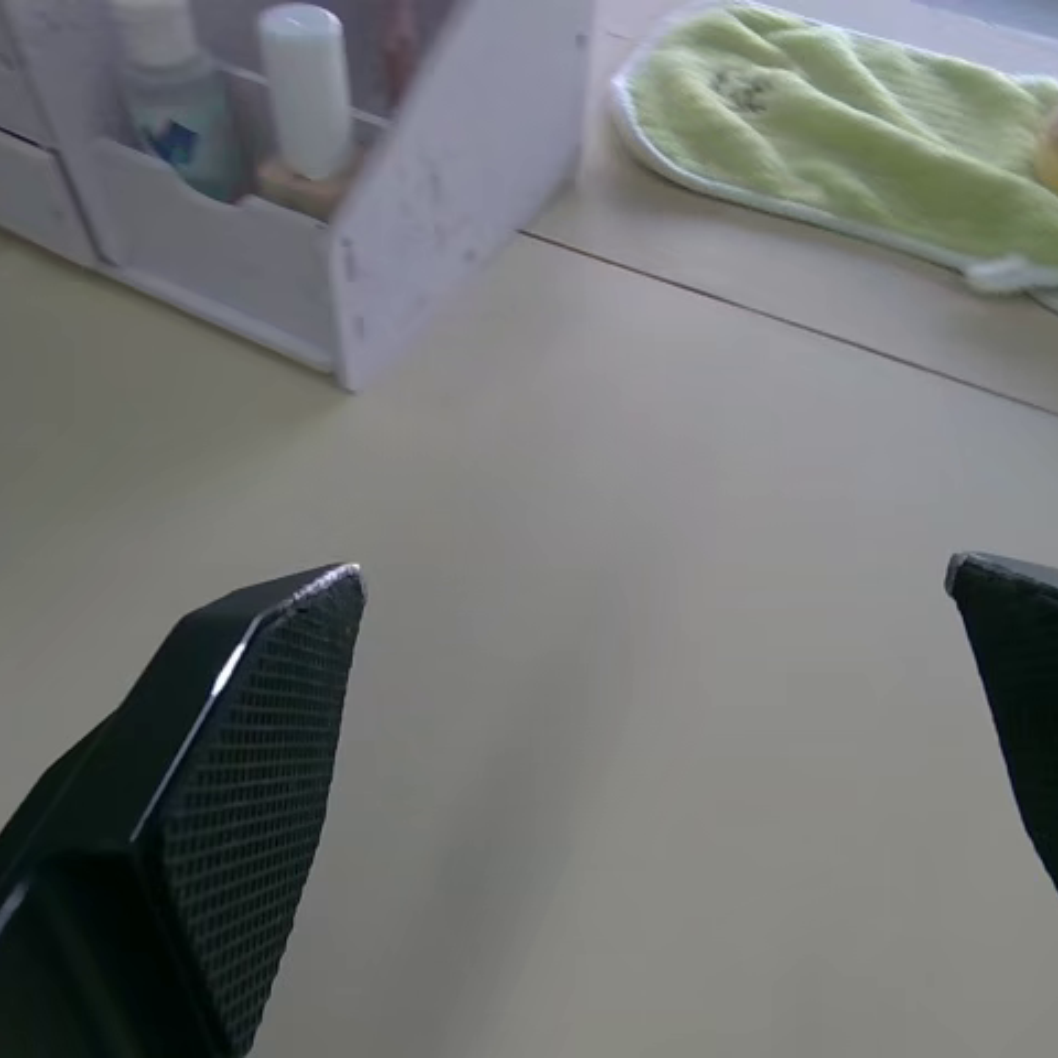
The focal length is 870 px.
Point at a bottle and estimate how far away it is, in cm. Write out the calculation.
Position in the image: (175, 89)
Opposite edges: (128, 112), (226, 86)
Size in pixels = √((226 − 128)² + (112 − 86)²) = 101 px
Actual size ≈ 3.3 cm
Depth = focal length × actual size / size in pixels = 870 × 3.3 / 101 = 28.4 cm
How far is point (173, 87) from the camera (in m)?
0.278
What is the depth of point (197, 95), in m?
0.284
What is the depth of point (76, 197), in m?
0.315
